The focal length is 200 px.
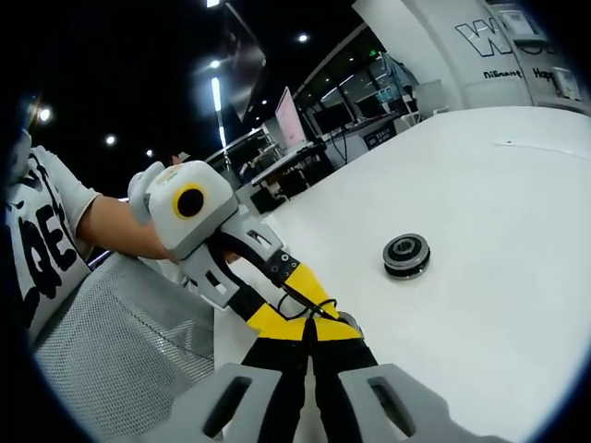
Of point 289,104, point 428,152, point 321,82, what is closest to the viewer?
point 428,152

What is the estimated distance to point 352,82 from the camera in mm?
3151

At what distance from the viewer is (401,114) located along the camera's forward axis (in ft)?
5.969

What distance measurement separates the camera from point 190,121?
3.116 metres

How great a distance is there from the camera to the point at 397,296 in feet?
0.447

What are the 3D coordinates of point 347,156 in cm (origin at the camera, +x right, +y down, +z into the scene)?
(50.3, -81.6, 213.9)

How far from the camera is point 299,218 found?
0.406 m

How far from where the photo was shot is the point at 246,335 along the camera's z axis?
0.182m

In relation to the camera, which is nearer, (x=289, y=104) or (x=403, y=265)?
(x=403, y=265)

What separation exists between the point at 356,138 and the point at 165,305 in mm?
2113

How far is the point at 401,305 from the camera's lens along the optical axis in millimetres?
126

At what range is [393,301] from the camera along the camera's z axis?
0.134 m

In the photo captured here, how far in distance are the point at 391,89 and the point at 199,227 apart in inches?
103.95

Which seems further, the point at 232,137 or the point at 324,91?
the point at 232,137

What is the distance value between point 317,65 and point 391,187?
181.53 inches

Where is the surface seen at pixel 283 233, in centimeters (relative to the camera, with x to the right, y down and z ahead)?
(-4.2, 1.5, 37.8)

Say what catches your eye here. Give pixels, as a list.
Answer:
- dark rubber ring (406,268)

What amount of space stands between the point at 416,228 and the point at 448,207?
0.052 m
